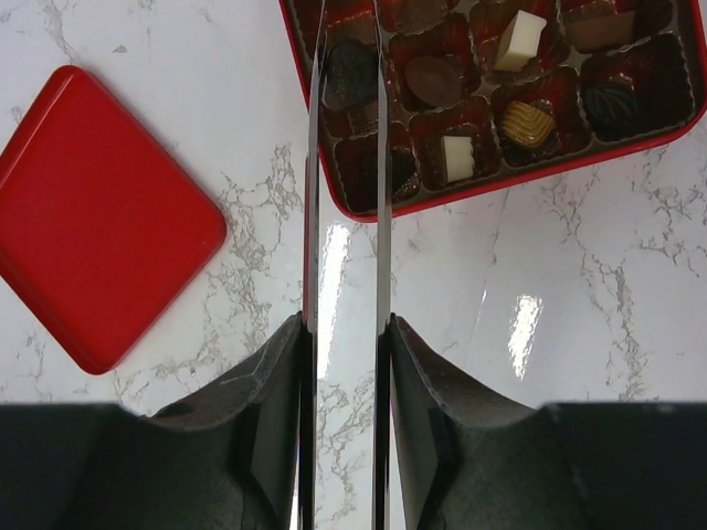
1. Would a gripper starting at the right edge of the image have more or less risk of hitting the red lid than one at the left edge?
less
2. Pushing it toward the image centre, which direction does the red lid go: left or right?
right
